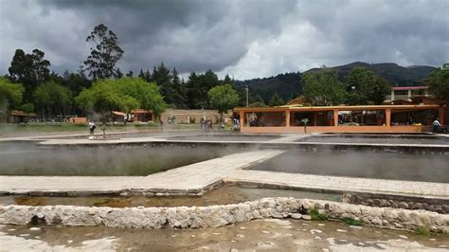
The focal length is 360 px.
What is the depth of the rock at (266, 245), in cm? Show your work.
Endpoints: (256, 246), (275, 244)
Real size ≈ 26.0 cm
Apparent size = √((275 - 256)² + (246 - 244)²) = 19 px
Depth = focal length · real size / apparent size = 360 · 26.0 / 19 = 492.6 cm
